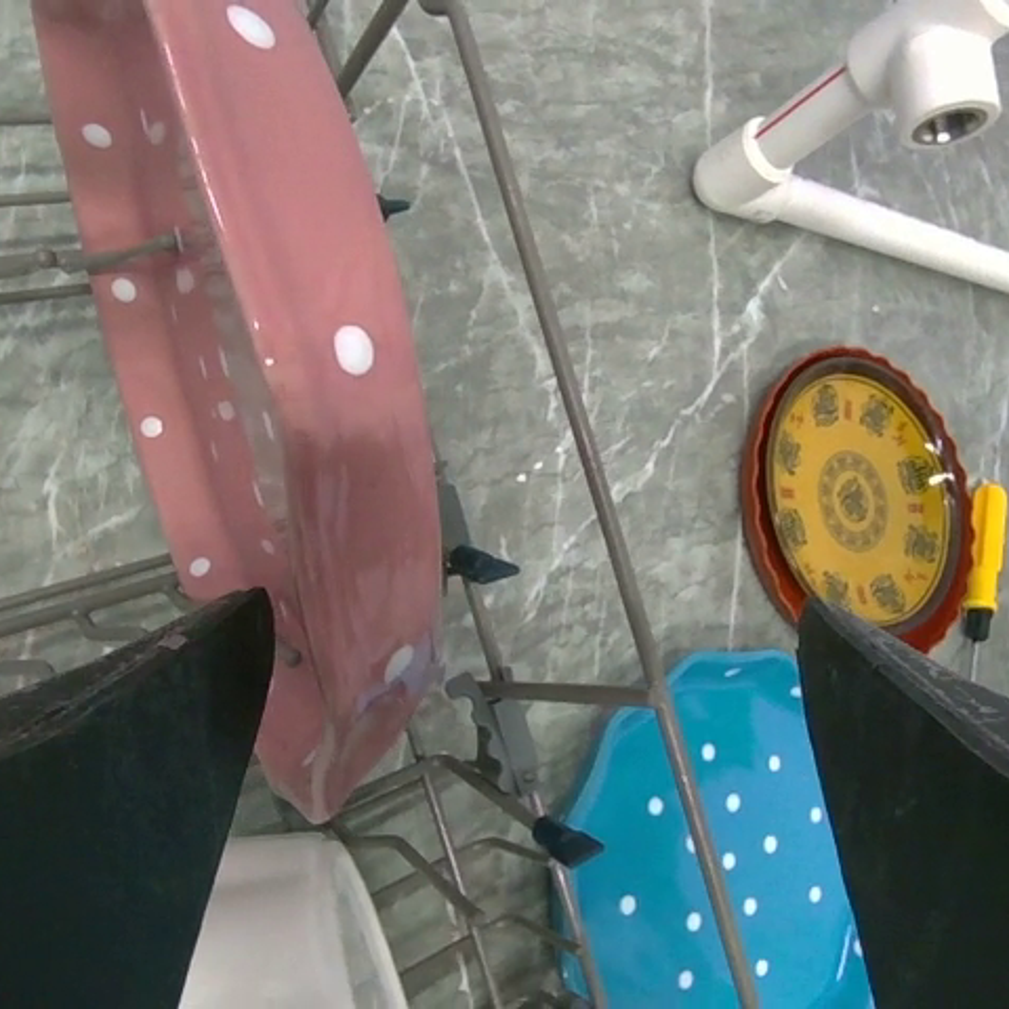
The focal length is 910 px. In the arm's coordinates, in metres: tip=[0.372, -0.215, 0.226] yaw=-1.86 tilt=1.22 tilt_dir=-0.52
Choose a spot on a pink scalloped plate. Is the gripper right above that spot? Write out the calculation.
Pink scalloped plate: at (280, 379)
Going straight down, the gripper lands at: (234, 686)
Offset right in the picture ≈ -0.050 m (as if seen from straight overhead; perspective puts the point's pixel right of the landing spot)
Offset up in the picture ≈ 0.023 m
Picture right, in the arm's axes = (cos(yaw), sin(yaw)) = (cos(-1.86), sin(-1.86)) = (-0.285, -0.958)
Picture up, in the arm's axes = (-sin(yaw), cos(yaw)) = (0.958, -0.285)
Move = offset right * picture right + offset up * picture up = -0.050 * (-0.285, -0.958) + 0.023 * (0.958, -0.285) = (0.036, 0.041) m
Goal = tip + move = (0.372, -0.215) + (0.036, 0.041) = (0.408, -0.174) m
Length of the move = sqrt(0.036^2 + 0.041^2) = 0.055 m
Lined up (within 0.02 m)? 0.055 >= 0.02, so no
